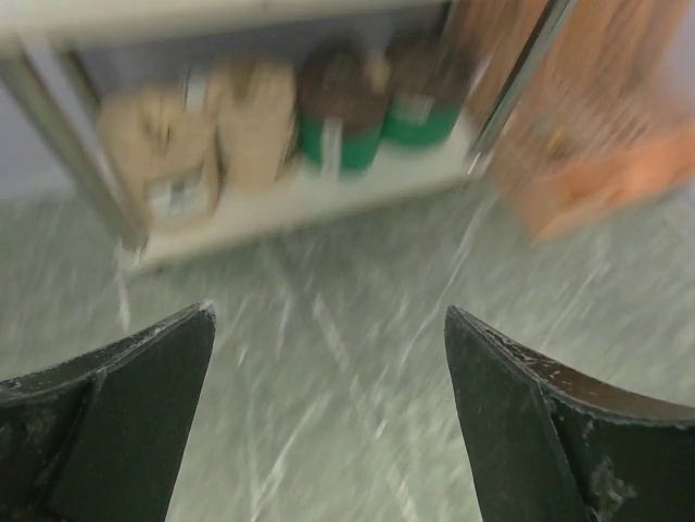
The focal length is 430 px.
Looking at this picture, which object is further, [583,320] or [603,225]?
[603,225]

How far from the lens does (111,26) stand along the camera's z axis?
260mm

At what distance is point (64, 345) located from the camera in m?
0.492

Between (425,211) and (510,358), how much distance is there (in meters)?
0.545

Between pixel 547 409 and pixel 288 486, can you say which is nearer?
pixel 547 409

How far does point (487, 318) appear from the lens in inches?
22.12

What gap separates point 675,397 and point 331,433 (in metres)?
0.443

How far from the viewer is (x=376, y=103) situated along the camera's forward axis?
0.470 m

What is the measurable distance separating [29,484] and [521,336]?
0.571 m

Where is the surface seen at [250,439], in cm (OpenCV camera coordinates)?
(-10.6, 19.4, 46.7)

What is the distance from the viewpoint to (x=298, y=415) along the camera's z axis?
48.4cm

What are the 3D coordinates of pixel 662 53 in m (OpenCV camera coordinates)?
(0.513, -0.340, 0.682)

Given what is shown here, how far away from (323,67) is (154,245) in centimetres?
27.6

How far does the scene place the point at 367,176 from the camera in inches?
22.35

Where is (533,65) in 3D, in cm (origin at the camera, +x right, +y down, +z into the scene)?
(20.4, -21.5, 45.8)

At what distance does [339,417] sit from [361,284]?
0.170 metres

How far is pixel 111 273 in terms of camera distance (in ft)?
1.765

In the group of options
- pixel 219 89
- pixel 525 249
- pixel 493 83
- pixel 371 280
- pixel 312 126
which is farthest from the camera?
pixel 493 83

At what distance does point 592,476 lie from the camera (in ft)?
0.213

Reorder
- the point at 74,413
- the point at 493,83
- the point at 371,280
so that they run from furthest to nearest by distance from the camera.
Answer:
the point at 493,83 > the point at 371,280 > the point at 74,413

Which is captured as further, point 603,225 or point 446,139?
point 603,225

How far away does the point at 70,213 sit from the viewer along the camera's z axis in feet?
1.873

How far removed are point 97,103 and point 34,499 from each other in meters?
0.516
